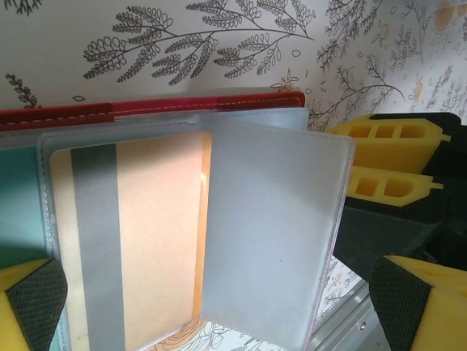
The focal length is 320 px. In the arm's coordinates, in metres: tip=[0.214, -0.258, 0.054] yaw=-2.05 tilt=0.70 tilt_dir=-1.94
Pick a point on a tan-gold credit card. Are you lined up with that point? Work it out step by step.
Tan-gold credit card: pixel (155, 229)
Where the gripper would land if lowered vertically: (167, 231)
Gap right in the image ≈ -0.004 m
Gap up in the image ≈ 0.004 m
Image right, in the arm's axes = (cos(yaw), sin(yaw)) = (cos(-2.05), sin(-2.05)) = (-0.461, -0.887)
Image up, in the arm's axes = (-sin(yaw), cos(yaw)) = (0.887, -0.461)
Move = gap right × image right + gap up × image up = -0.004 × (-0.461, -0.887) + 0.004 × (0.887, -0.461) = (0.005, 0.002) m
Goal = tip + move = (0.214, -0.258) + (0.005, 0.002) = (0.219, -0.256) m
Length of the move = √(0.005² + 0.002²) = 0.005 m
Lined up (within 0.02 m)? 0.005 < 0.02, so yes
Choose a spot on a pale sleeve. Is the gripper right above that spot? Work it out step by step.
Pale sleeve: pixel (273, 229)
Where the gripper would land if lowered vertically: (167, 231)
Gap right in the image ≈ 0.031 m
Gap up in the image ≈ -0.001 m
Image right, in the arm's axes = (cos(yaw), sin(yaw)) = (cos(-2.05), sin(-2.05)) = (-0.461, -0.887)
Image up, in the arm's axes = (-sin(yaw), cos(yaw)) = (0.887, -0.461)
Move = gap right × image right + gap up × image up = 0.031 × (-0.461, -0.887) + (-0.001) × (0.887, -0.461) = (-0.015, -0.027) m
Goal = tip + move = (0.214, -0.258) + (-0.015, -0.027) = (0.199, -0.285) m
Length of the move = √((-0.015)² + (-0.027)²) = 0.031 m
Lined up (within 0.02 m)? 0.031 ≥ 0.02, so no
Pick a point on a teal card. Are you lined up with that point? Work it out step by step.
Teal card: pixel (4, 205)
Where the gripper would land if lowered vertically: (167, 231)
Gap right in the image ≈ -0.044 m
Gap up in the image ≈ 0.026 m
Image right, in the arm's axes = (cos(yaw), sin(yaw)) = (cos(-2.05), sin(-2.05)) = (-0.461, -0.887)
Image up, in the arm's axes = (-sin(yaw), cos(yaw)) = (0.887, -0.461)
Move = gap right × image right + gap up × image up = -0.044 × (-0.461, -0.887) + 0.026 × (0.887, -0.461) = (0.043, 0.027) m
Goal = tip + move = (0.214, -0.258) + (0.043, 0.027) = (0.257, -0.231) m
Length of the move = √(0.043² + 0.027²) = 0.051 m
Lined up (within 0.02 m)? 0.051 ≥ 0.02, so no
